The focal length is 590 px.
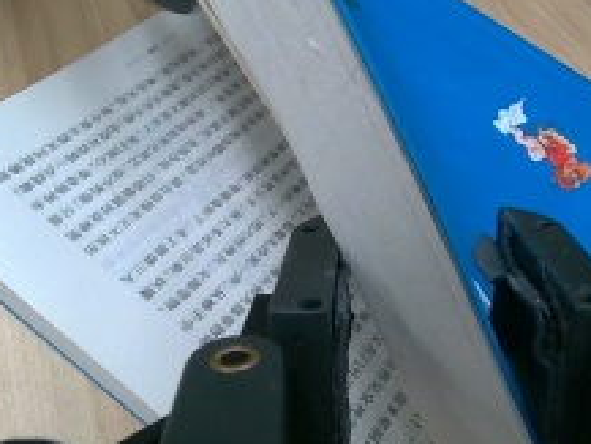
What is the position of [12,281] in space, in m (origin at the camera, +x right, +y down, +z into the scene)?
(-0.073, 0.016, 0.164)

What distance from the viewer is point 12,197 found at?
0.17 m

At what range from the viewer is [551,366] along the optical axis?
7.6 centimetres

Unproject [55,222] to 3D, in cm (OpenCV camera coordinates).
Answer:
(-6.6, 0.0, 17.5)

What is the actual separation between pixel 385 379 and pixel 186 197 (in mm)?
79

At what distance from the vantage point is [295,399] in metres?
0.08

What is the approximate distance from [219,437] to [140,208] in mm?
128

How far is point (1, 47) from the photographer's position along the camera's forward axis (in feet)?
0.69

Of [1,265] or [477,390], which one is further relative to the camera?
[1,265]

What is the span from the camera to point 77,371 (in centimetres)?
15.7

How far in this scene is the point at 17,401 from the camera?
15.2 cm

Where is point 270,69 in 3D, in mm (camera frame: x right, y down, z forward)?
(-3, -22, 85)

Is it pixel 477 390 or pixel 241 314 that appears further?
pixel 241 314

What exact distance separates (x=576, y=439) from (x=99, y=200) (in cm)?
14.5

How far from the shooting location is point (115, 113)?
195 millimetres

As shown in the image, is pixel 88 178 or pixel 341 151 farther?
pixel 88 178

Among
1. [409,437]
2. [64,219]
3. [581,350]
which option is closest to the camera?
[581,350]

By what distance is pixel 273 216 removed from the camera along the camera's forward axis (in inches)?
7.14

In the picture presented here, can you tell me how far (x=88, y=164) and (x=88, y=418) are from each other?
0.241 feet

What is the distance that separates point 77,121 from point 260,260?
73 millimetres

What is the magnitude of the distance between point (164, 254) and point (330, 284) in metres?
0.10

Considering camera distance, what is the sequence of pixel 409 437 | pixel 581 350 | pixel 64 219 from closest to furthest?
pixel 581 350, pixel 409 437, pixel 64 219

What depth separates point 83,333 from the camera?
159 millimetres
